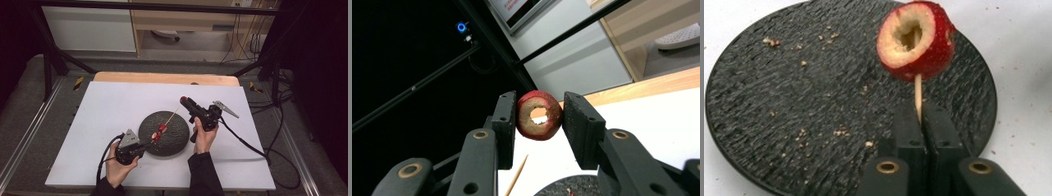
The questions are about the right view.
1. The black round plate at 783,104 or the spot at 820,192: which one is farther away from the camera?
My answer is the black round plate at 783,104.
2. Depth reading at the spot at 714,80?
About 0.190 m.
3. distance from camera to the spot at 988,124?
I'd say 0.180 m.
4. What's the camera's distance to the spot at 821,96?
Roughly 0.204 m.
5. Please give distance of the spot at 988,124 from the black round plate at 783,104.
Roughly 0.144 m.
